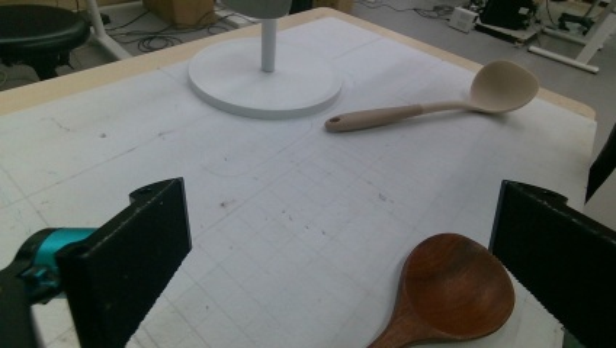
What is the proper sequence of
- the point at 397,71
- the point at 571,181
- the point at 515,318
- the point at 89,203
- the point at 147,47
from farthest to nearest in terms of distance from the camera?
the point at 147,47
the point at 397,71
the point at 571,181
the point at 89,203
the point at 515,318

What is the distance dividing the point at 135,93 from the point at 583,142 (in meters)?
0.582

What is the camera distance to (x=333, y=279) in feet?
0.769

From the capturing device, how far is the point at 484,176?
0.343 m

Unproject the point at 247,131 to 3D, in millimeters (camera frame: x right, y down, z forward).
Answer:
(-67, -47, 349)

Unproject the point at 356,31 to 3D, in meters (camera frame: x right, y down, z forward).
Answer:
(0.095, -0.281, 0.617)

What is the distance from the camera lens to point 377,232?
0.270 m

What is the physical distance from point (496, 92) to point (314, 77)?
0.853 feet

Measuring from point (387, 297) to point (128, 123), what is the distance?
306 mm

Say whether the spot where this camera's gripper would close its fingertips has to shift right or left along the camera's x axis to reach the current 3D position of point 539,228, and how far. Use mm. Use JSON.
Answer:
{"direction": "right", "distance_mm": 41}

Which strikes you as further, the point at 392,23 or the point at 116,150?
the point at 392,23

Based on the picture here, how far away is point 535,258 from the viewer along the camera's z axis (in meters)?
0.070

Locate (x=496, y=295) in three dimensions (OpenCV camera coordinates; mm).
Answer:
(136, 88, 226)

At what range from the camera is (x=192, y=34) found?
1.981 meters

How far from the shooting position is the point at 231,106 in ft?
1.196

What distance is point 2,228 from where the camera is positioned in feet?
0.760

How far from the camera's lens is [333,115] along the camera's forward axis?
392 mm

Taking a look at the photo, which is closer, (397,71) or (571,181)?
(571,181)

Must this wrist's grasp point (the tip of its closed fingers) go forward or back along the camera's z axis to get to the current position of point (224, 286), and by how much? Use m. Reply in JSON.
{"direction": "forward", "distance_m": 0.107}

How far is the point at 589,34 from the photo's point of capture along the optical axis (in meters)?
2.872

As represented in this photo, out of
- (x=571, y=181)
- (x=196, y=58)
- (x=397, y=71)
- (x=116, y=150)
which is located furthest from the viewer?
(x=397, y=71)

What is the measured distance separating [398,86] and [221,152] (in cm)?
29.2

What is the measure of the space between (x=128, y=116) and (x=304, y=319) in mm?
284

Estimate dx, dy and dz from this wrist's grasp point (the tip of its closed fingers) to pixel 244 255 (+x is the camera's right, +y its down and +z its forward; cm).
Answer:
(-5.8, 5.5, 12.6)

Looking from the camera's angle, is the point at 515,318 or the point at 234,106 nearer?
the point at 515,318

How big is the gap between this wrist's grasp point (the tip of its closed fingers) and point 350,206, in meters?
0.178
